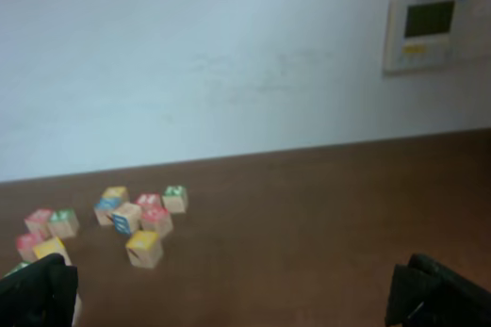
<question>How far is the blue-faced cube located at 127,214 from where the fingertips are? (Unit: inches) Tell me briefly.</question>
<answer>Around 14.3 in to the blue-faced cube located at 127,214.</answer>
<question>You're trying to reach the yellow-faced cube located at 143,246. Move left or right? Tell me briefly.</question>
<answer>My answer: left.</answer>
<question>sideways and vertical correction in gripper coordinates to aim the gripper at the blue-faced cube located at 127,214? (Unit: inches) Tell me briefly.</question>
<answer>Go 5.1 in to the left and 6.9 in down.</answer>
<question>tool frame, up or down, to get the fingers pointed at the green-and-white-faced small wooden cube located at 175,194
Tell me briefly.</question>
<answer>You'd move down.</answer>
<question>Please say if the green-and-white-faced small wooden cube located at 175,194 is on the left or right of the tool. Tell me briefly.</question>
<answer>Left, judging by the image.</answer>
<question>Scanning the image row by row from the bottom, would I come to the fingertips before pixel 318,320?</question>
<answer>No.</answer>
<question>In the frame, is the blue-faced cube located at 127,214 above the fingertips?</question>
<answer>Yes.</answer>
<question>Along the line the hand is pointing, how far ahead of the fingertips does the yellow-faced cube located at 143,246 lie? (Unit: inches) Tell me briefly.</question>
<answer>8.5 in more.</answer>
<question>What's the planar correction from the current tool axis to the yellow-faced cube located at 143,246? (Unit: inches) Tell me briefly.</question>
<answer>Move 3.5 in to the left and 6.8 in down.</answer>
